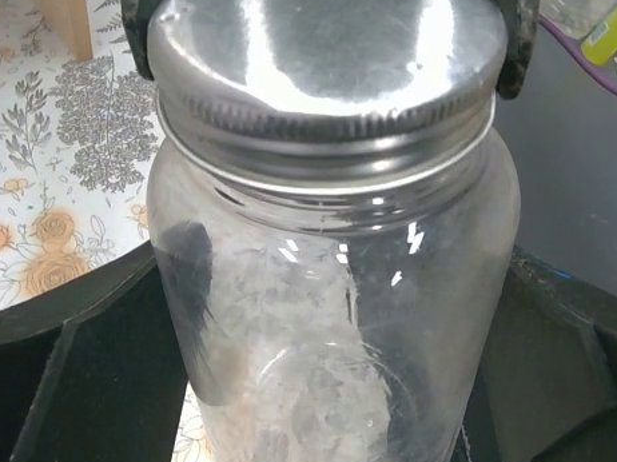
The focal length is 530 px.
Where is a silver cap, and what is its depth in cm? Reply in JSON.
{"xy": [329, 64], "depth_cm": 6.5}
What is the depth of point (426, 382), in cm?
10.1
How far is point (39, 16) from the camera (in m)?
0.513
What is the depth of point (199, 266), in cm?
8.9
